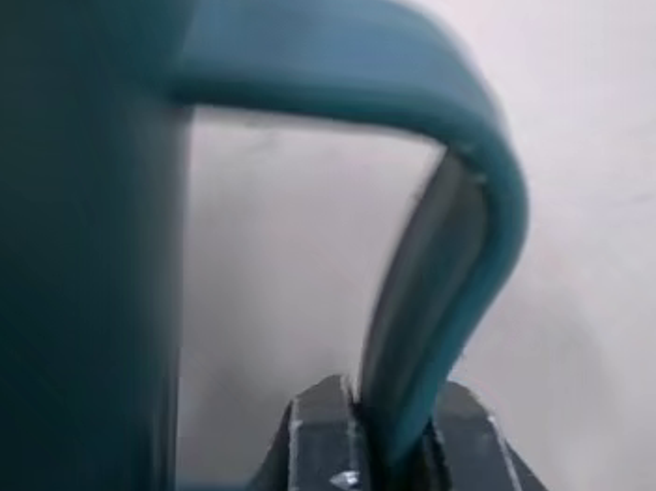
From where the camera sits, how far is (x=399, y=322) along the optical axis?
6.7cm

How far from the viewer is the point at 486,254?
0.199ft

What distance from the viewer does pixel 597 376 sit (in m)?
0.126

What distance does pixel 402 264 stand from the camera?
0.226ft

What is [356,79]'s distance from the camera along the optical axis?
5.9cm

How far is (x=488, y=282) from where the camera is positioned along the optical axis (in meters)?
0.061

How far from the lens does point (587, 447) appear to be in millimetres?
117

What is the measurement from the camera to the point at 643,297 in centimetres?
13.7

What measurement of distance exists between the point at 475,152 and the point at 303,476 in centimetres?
3.0

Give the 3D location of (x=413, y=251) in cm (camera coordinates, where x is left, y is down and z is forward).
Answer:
(-0.8, 0.1, 6.7)

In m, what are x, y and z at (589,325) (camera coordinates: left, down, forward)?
(-0.047, 0.015, 0.133)

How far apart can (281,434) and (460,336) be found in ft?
0.061

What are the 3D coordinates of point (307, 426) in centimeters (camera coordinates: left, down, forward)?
(0.2, 1.7, 6.7)

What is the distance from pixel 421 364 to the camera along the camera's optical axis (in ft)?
0.215
